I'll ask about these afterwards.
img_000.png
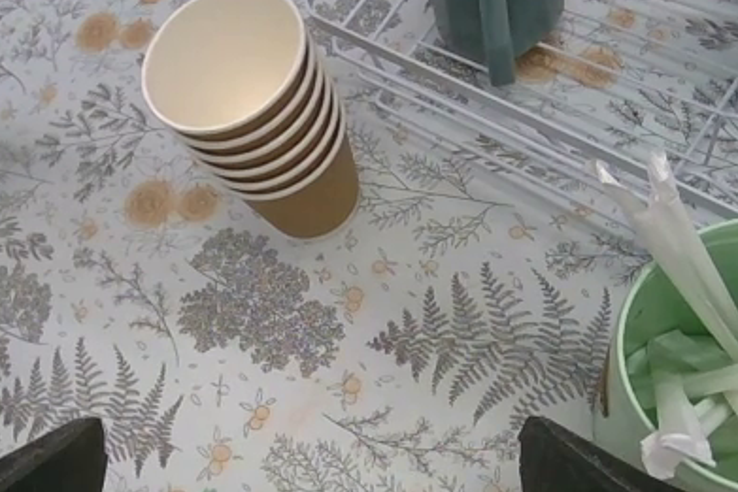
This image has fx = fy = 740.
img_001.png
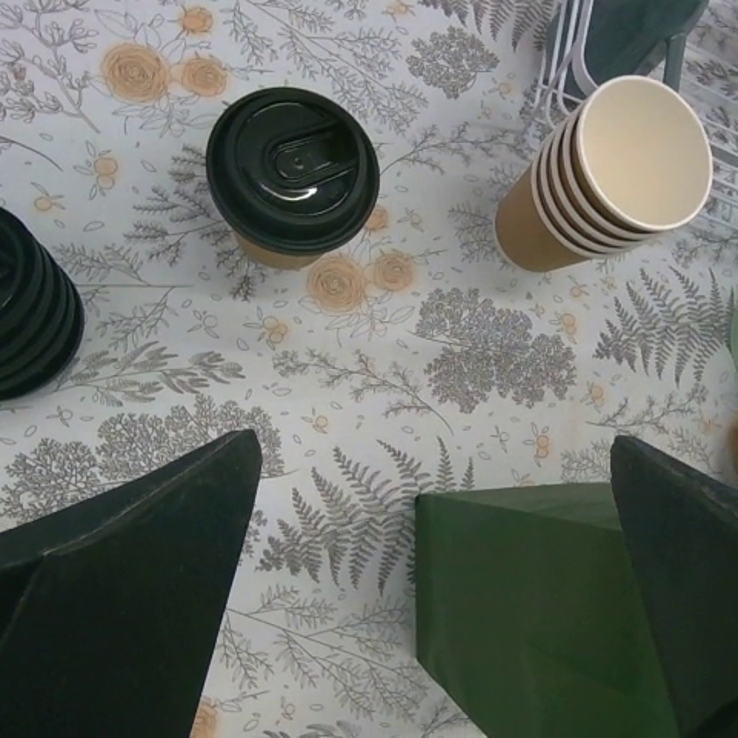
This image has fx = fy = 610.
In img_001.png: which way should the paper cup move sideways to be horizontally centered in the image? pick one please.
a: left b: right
a
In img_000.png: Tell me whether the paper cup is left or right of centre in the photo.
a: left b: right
a
